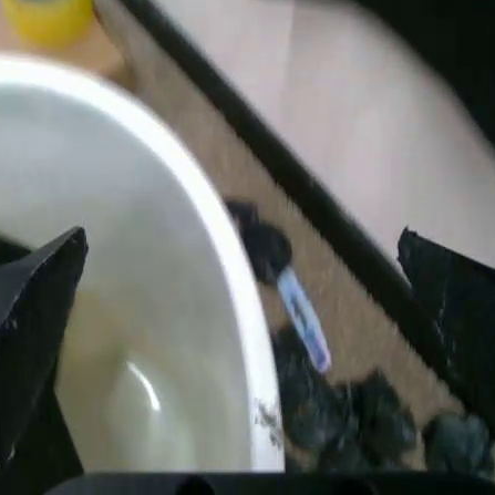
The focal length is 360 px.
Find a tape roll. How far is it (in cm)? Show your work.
Position in the image: (64, 10)
Endpoints: (4, 5), (91, 5)
Apparent span = 91 - 4 = 87 px
Real span: about 11.4 cm
Distance = focal length * real span / apparent span = 360 * 11.4 / 87 = 47.2 cm
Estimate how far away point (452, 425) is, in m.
0.361
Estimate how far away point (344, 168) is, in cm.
36.9
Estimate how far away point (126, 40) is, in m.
0.590
